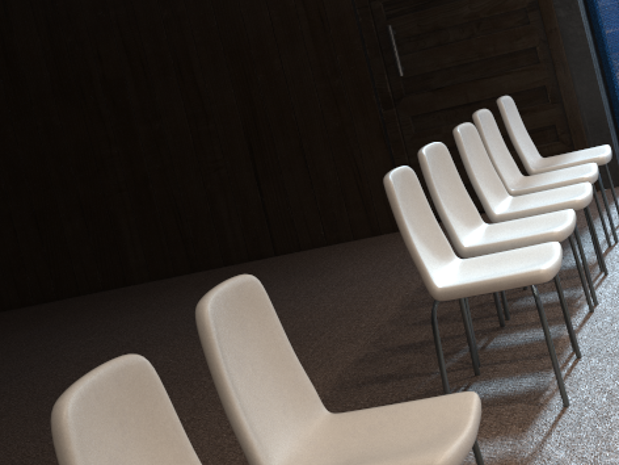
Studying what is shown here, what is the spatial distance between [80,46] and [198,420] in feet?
15.3

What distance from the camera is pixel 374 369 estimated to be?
203 inches

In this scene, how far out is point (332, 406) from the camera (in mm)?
4817

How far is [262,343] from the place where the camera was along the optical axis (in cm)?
301

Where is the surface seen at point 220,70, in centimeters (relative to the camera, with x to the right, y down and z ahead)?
(-67, -122, 866)

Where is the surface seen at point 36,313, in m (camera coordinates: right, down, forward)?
(-2.08, 0.59, 9.24)

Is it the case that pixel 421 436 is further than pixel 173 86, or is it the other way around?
pixel 173 86

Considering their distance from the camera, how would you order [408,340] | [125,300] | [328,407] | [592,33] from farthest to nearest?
1. [125,300]
2. [592,33]
3. [408,340]
4. [328,407]

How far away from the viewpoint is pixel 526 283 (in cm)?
405

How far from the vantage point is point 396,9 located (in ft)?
26.8

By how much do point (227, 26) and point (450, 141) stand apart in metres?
1.89

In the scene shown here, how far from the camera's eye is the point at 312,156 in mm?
8576

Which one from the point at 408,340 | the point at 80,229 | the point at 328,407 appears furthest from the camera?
the point at 80,229

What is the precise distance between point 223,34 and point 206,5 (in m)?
0.26

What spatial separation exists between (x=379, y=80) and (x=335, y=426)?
5496 mm

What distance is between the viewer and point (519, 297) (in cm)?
568

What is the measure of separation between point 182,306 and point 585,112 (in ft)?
9.93

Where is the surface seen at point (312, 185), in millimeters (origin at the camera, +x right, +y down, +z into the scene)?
(26, -350, 8641)

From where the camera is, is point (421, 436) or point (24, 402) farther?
point (24, 402)

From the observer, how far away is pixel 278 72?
8518mm

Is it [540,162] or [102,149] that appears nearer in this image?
[540,162]

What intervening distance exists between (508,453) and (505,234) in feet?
4.37

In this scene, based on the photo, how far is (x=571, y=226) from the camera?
15.6 ft
